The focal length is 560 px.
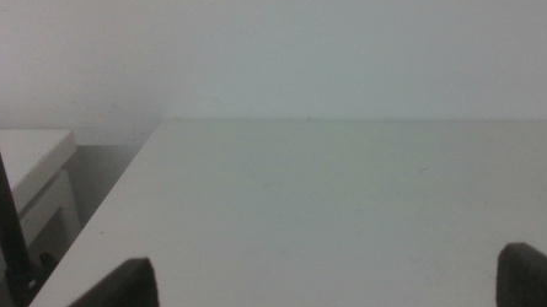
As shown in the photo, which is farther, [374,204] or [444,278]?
[374,204]

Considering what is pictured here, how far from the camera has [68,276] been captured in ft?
1.33

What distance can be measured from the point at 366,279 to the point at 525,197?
18.0 centimetres

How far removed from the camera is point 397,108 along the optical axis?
0.62 meters

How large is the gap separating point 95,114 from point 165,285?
1.126 feet

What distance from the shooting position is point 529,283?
10.0 cm

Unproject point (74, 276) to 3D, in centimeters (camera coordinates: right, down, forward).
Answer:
(-13.9, 8.7, 40.5)

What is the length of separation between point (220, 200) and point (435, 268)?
19.3 cm

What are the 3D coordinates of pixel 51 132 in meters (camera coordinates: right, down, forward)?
(-0.250, -0.024, 0.654)

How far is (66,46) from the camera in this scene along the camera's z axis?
637 millimetres

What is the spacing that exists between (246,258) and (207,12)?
29.9 cm

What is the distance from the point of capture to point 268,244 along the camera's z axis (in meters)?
0.42

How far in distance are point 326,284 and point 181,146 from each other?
0.907 ft

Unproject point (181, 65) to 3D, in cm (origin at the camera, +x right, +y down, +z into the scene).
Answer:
(-10.2, -9.8, 63.0)

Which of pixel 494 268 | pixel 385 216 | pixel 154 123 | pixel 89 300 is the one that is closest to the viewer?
pixel 89 300

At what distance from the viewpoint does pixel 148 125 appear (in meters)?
0.67

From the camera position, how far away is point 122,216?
47.3 cm

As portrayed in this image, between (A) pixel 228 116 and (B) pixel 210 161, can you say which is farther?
(A) pixel 228 116

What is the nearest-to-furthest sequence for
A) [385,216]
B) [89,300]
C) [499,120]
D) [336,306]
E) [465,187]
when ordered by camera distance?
[89,300]
[336,306]
[385,216]
[465,187]
[499,120]

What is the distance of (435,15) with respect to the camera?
568 mm

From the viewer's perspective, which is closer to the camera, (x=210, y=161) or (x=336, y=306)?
(x=336, y=306)

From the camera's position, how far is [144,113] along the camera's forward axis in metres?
0.66

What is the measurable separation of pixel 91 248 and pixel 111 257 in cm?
2.2
